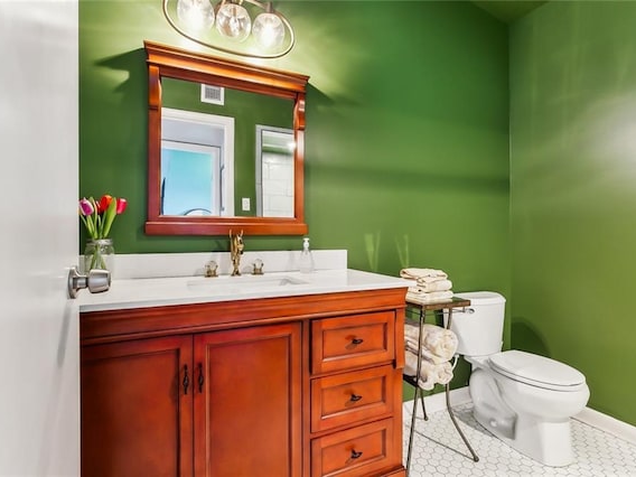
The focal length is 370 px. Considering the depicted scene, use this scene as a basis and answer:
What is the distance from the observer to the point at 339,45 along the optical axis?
80.0 inches

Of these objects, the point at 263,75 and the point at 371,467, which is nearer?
the point at 371,467

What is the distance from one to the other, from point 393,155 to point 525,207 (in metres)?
1.06

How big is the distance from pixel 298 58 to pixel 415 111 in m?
0.81

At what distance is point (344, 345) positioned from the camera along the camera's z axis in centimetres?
143

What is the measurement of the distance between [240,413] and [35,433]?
87cm

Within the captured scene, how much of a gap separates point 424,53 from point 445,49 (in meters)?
0.18

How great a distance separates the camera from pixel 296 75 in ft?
6.14

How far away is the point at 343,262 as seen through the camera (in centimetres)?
204

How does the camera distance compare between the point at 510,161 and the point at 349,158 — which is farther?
the point at 510,161

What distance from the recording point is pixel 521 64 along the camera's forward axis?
2569mm

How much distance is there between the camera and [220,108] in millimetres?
1731

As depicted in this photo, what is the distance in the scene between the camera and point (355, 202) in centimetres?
210

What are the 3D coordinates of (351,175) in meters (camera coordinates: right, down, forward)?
(0.18, -0.36, 2.08)

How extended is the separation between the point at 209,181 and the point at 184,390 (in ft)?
3.02

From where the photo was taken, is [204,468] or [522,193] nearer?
[204,468]

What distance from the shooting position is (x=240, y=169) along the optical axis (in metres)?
1.77

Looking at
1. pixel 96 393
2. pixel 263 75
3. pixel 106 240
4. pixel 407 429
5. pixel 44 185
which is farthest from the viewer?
pixel 407 429

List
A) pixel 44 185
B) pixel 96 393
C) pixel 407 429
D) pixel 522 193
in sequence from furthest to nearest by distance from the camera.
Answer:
1. pixel 522 193
2. pixel 407 429
3. pixel 96 393
4. pixel 44 185

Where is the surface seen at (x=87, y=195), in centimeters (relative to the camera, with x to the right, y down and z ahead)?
(-94, -18, 148)

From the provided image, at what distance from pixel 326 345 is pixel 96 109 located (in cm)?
134

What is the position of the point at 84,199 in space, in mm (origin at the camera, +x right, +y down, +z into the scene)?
(-891, -147, 1381)

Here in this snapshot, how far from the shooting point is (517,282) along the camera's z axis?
260 centimetres
